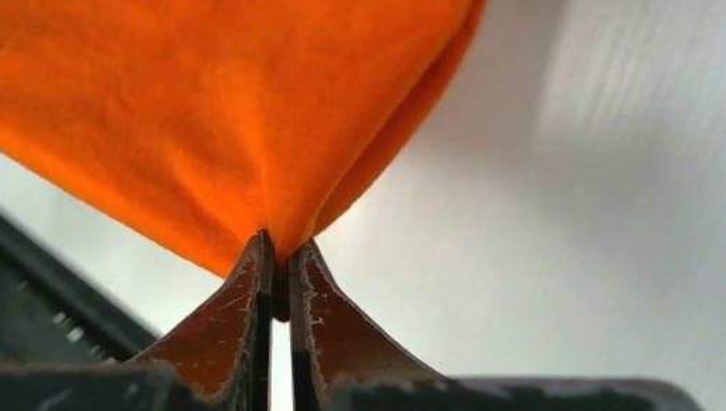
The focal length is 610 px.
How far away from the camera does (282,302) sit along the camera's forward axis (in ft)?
0.357

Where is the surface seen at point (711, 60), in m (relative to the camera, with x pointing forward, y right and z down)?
(0.164, 0.089, -0.038)

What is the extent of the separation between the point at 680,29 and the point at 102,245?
0.971 feet

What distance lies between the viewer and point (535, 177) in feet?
0.642

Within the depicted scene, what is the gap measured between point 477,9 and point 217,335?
13.5cm

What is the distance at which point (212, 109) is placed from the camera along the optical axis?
18.1cm

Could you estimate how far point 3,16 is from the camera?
21.2 cm

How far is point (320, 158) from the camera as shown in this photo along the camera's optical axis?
155 mm

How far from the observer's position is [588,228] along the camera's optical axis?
19.0 centimetres

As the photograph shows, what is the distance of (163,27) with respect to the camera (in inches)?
7.80

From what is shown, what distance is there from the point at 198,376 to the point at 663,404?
0.157 ft

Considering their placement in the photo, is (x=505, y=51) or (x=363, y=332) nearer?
(x=363, y=332)

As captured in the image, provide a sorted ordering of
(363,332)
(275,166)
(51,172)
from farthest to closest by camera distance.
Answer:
(51,172) → (275,166) → (363,332)

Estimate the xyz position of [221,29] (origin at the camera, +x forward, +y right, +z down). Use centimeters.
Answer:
(19.2, -4.6, -5.7)

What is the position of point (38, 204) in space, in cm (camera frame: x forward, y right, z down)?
(36.8, -20.5, 0.0)

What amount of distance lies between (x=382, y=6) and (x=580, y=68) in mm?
60

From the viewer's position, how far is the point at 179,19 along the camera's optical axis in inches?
7.79

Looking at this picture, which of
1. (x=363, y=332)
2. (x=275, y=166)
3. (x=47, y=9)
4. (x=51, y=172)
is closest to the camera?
(x=363, y=332)

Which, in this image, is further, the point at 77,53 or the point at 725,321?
the point at 77,53

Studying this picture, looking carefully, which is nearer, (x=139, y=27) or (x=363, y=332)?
(x=363, y=332)

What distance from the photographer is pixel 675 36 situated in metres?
0.167

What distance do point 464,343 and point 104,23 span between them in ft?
0.555

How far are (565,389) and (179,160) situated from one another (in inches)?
6.19
